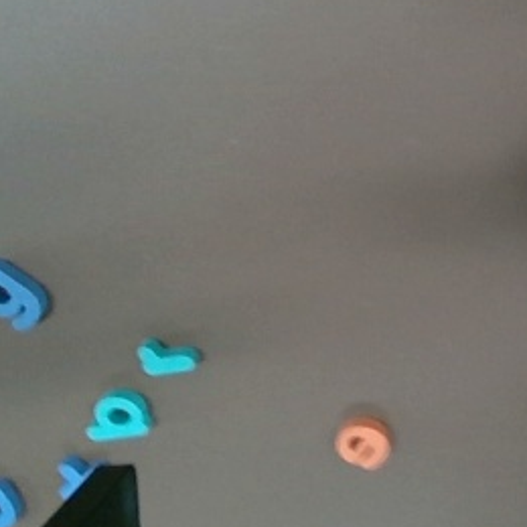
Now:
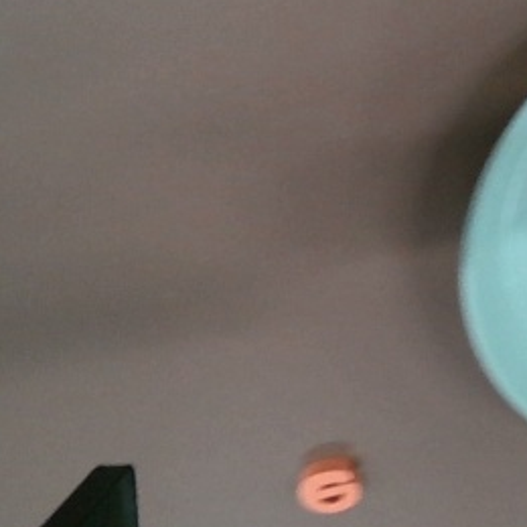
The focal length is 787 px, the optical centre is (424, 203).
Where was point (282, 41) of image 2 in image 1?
[461, 105]
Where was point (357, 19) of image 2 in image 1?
[516, 87]
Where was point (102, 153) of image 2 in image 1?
[325, 191]
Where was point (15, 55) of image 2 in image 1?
[270, 120]
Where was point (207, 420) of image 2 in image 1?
[388, 409]
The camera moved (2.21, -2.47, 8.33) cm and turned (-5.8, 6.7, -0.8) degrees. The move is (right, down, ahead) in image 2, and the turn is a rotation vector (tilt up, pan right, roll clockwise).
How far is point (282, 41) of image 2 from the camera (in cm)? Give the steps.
Match in image 1: (461, 105)
Lens distortion: small
With the camera's turn undone = (461, 105) rotated by (5.8, -6.7, 0.8) degrees = (371, 22)
Parallax in x = 371 - 282 = 89 px
Pixels from centre = 371 - 424 = -53 px
Depth = (focal length × move right - pixels from centre × move ahead) / parallax = (787 × 2.21 - (-53) × 8.33) / 89 = (1739.27 - (-441.49)) / 89 = 2180.76 / 89 = 24.5 cm
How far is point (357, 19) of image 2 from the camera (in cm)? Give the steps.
Match in image 1: (516, 87)
Lens distortion: small
With the camera's turn undone = (516, 87) rotated by (5.8, -6.7, 0.8) degrees = (427, 6)
Parallax in x = 427 - 357 = 70 px
Pixels from centre = 427 - 424 = 3 px
Depth = (focal length × move right - pixels from centre × move ahead) / parallax = (787 × 2.21 - 3 × 8.33) / 70 = (1739.27 - 24.99) / 70 = 1714.28 / 70 = 24.5 cm
